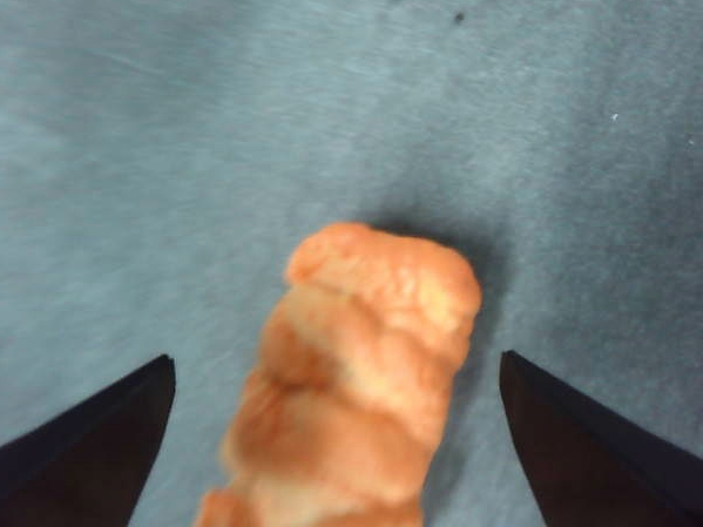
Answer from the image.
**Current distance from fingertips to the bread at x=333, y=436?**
~17 mm

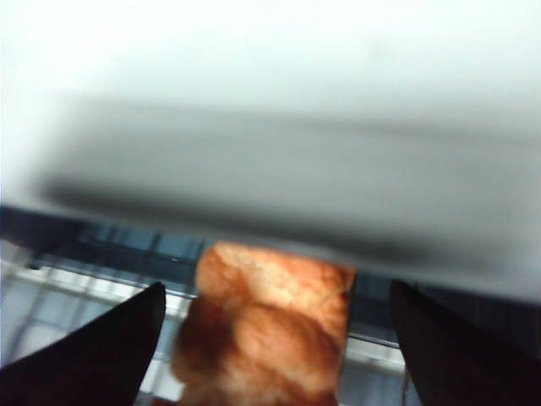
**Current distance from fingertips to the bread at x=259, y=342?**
~19 mm

